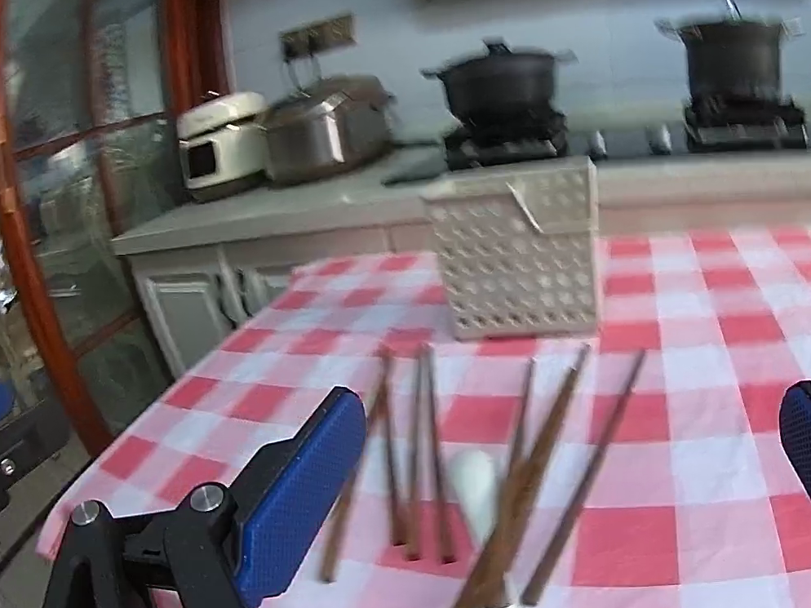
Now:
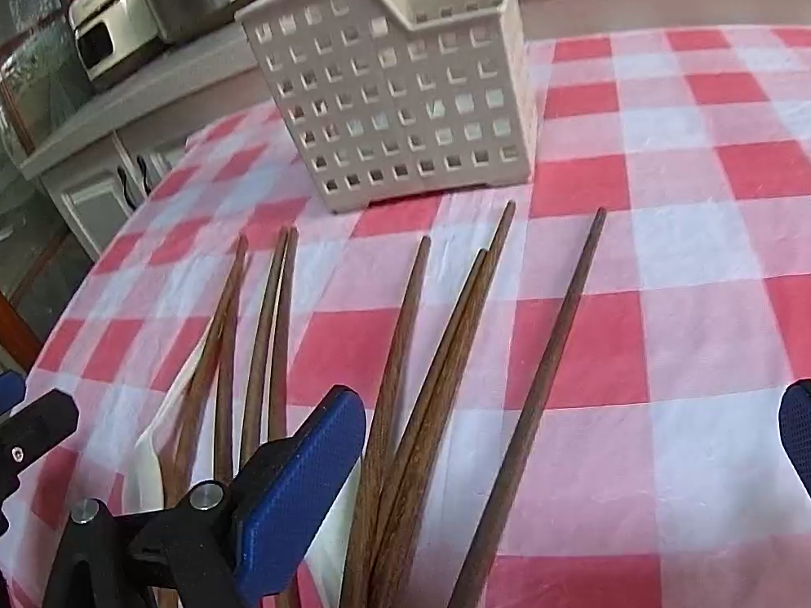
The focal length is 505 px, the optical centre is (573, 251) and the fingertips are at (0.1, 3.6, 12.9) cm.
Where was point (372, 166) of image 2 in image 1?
[495, 313]
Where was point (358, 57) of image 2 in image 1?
[502, 243]
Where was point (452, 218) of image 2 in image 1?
[548, 351]
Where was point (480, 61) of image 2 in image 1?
[577, 256]
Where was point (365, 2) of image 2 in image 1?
[513, 210]
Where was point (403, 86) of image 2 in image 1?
[527, 265]
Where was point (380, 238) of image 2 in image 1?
[497, 358]
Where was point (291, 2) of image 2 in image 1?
[463, 200]
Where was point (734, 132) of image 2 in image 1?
[733, 308]
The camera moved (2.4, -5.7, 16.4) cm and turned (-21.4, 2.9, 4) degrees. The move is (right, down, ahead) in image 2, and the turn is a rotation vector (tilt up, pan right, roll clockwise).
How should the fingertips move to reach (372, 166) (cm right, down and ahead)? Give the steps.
Match in image 1: (495, 313)
Lens distortion: too large to triangulate
Depth: about 28.3 cm
Right of the camera: about -12.0 cm
Down from the camera: about -5.0 cm
Offset = (right, down, depth) - fingertips = (-12.0, -5.0, 28.3) - (0.1, 3.6, 12.9) = (-12.1, -8.6, 15.4) cm
Between the fingers? no
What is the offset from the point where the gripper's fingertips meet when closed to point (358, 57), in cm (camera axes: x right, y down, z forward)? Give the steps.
Match in image 1: (502, 243)
Lens distortion: too large to triangulate
Depth: about 23.6 cm
Right of the camera: about -11.4 cm
Down from the camera: about -10.2 cm
Offset = (right, down, depth) - fingertips = (-11.4, -10.2, 23.6) - (0.1, 3.6, 12.9) = (-11.5, -13.8, 10.7) cm
Between the fingers? no
